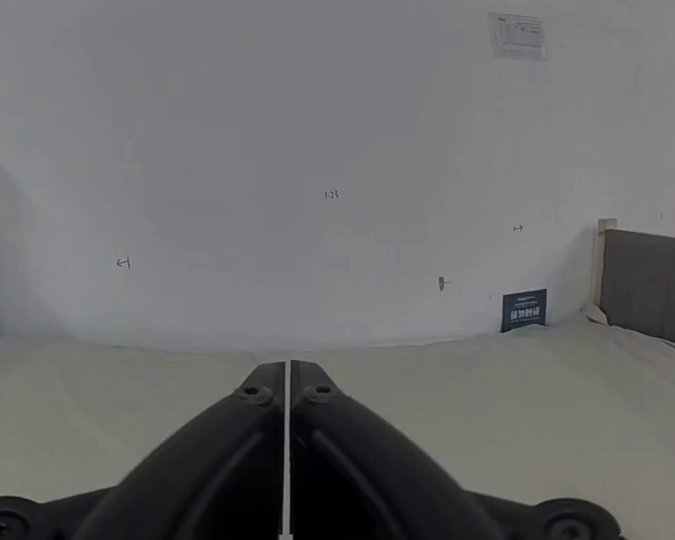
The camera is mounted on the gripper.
viewer distance to point (448,445): 71.3 centimeters
point (20,155) distance from lens: 102.5 centimeters
3D distance between point (135,426) and point (472,343): 93.8 centimeters
point (135,426) z-depth: 71.7 centimeters
